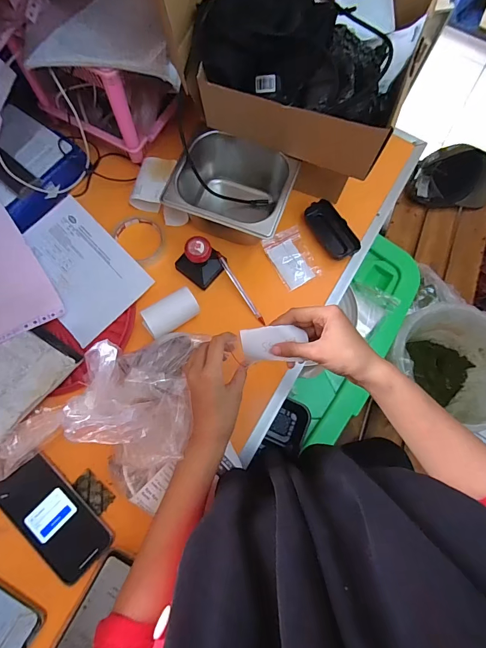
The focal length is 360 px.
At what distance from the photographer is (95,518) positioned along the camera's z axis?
0.488 meters

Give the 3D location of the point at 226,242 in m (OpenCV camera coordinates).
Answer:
(-0.028, -0.140, 0.627)

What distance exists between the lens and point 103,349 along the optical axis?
32.3 cm

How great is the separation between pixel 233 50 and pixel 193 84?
0.067m

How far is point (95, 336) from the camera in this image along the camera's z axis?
1.808 feet

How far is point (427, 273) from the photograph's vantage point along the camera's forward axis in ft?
3.177

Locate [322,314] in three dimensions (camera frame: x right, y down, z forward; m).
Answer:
(0.087, -0.010, 0.400)

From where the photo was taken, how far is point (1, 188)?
0.561 meters

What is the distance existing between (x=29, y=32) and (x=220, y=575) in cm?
63.8

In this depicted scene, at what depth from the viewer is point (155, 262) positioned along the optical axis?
1.931 ft

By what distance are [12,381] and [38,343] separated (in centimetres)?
6.0

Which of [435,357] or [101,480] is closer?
[101,480]

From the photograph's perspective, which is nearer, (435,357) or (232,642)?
(232,642)

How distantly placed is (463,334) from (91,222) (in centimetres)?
81.3

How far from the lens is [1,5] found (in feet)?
1.511

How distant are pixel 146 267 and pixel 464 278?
94.7 cm

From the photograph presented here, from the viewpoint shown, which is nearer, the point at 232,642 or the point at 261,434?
the point at 232,642

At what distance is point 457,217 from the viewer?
3.727ft

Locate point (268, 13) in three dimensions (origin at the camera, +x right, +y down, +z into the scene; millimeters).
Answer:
(33, -403, 470)

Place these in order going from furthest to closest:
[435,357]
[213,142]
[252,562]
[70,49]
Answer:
1. [435,357]
2. [213,142]
3. [70,49]
4. [252,562]

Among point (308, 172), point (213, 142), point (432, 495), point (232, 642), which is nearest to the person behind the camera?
point (232, 642)

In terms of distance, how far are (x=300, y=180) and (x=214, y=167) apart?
15.4 centimetres

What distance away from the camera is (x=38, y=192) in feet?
1.929
